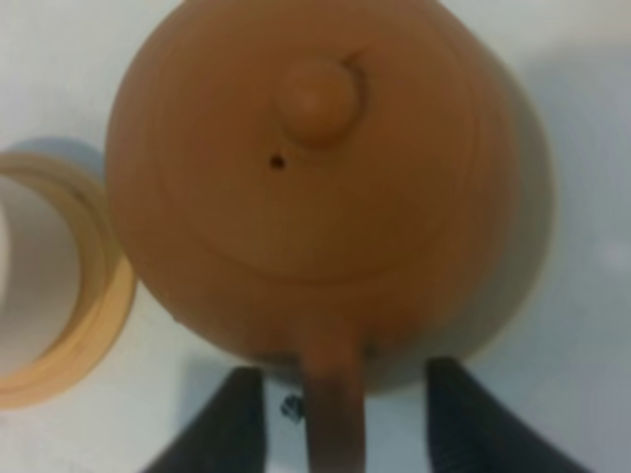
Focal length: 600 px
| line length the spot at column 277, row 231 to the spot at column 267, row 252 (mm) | 5 |
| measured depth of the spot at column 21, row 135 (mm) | 179 |
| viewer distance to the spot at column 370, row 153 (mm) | 116 |
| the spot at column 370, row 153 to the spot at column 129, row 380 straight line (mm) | 97 |
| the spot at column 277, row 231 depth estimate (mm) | 115 |
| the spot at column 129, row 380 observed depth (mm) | 166 |
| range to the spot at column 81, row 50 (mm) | 182 |
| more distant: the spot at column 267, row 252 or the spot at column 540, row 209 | spot at column 540, row 209 |
